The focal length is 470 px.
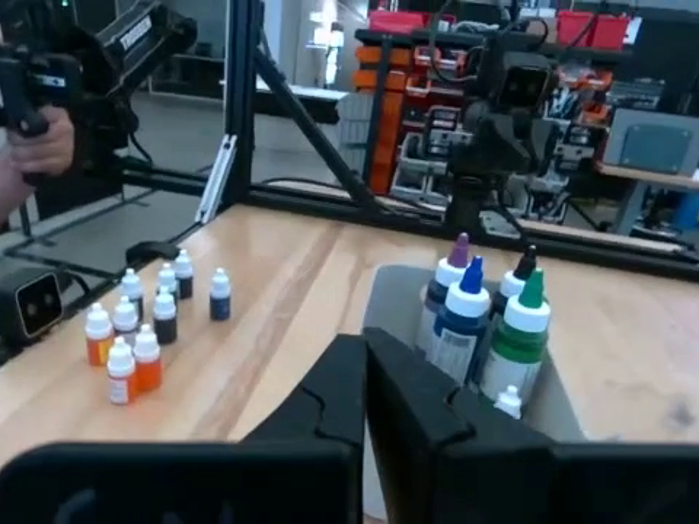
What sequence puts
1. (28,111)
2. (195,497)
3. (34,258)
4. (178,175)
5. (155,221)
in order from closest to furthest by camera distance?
1. (195,497)
2. (28,111)
3. (178,175)
4. (34,258)
5. (155,221)

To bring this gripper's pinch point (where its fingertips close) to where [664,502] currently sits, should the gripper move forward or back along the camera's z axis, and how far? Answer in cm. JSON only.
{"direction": "back", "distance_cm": 7.2}

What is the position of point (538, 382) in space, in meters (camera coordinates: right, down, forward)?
(0.137, 0.087, 0.352)

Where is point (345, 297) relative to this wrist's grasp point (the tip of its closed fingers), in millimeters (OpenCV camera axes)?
(-8, 19, 400)

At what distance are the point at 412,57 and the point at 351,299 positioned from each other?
2131 millimetres

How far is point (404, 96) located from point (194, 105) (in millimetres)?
3636

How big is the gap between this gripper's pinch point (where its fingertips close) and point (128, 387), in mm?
267

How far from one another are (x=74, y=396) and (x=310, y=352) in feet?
0.601

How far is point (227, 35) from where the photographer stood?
673 millimetres

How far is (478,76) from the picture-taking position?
0.577 m

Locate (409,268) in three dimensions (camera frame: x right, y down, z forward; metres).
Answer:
(0.050, 0.005, 0.398)

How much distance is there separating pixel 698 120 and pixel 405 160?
115.8cm

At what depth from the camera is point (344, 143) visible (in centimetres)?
278.3

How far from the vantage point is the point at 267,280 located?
52.1 centimetres

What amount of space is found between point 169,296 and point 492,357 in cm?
25.4

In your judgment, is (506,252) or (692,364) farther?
(506,252)

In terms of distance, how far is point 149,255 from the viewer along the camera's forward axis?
535mm

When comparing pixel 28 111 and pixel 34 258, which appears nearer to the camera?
pixel 28 111

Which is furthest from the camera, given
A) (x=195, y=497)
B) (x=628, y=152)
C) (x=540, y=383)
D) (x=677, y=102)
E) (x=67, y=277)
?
(x=677, y=102)

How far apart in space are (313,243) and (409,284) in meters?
0.262

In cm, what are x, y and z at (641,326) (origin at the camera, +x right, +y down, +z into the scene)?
(32.1, 7.2, 54.0)

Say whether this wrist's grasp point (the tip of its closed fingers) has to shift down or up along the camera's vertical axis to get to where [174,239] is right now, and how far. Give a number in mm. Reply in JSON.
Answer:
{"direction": "up", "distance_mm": 48}

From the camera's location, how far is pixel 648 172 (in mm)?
1998

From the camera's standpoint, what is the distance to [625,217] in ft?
7.954

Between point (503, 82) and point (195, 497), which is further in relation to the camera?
point (503, 82)

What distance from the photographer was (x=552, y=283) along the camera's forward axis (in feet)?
2.033

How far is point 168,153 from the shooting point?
3346 millimetres
